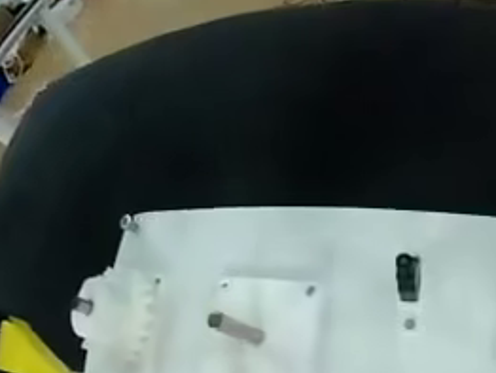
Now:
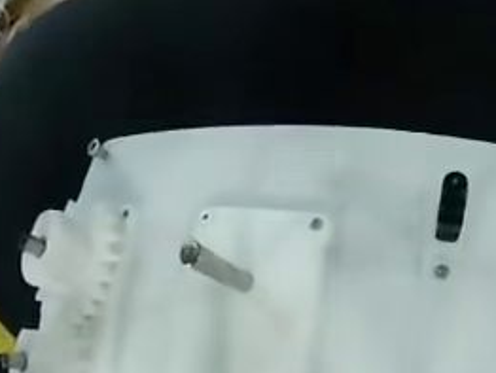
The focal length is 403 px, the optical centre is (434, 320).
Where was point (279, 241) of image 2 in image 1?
[282, 304]
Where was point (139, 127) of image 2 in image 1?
[161, 204]
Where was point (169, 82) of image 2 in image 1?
[185, 162]
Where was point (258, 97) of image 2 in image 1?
[261, 180]
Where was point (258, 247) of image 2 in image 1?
[266, 309]
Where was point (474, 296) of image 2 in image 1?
[437, 343]
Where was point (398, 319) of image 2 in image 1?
[377, 363]
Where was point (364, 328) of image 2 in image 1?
[351, 371]
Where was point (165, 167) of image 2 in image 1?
[188, 241]
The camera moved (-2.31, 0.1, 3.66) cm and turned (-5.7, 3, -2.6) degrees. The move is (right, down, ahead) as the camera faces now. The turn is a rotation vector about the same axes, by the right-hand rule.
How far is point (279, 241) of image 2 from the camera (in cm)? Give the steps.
Same point in image 1: (282, 304)
Lens distortion: too large to triangulate
Depth ≈ 14.4 cm
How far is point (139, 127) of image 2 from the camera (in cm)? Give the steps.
Same point in image 1: (161, 204)
Lens distortion: too large to triangulate
Depth ≈ 15.8 cm
